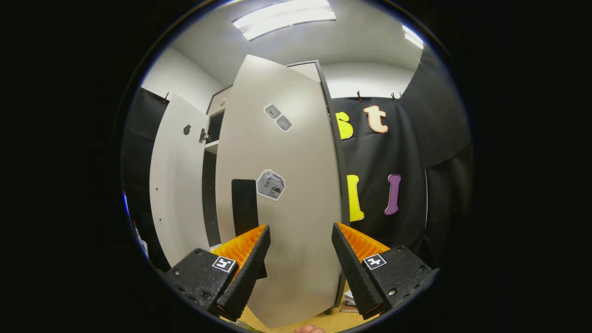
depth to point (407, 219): 61.8 cm.
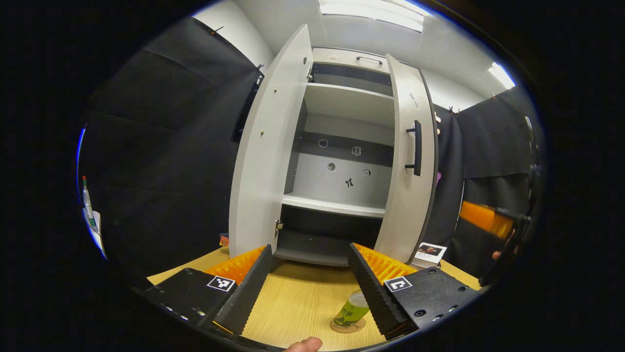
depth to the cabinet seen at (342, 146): 70.3 cm.
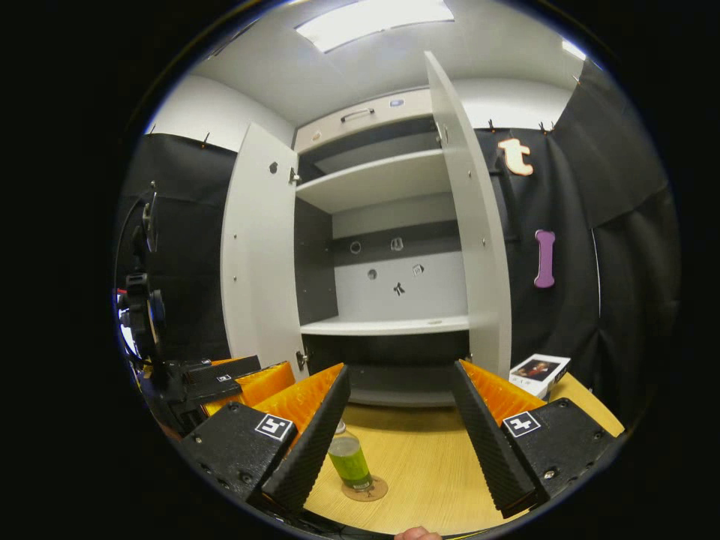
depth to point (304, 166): 72.9 cm.
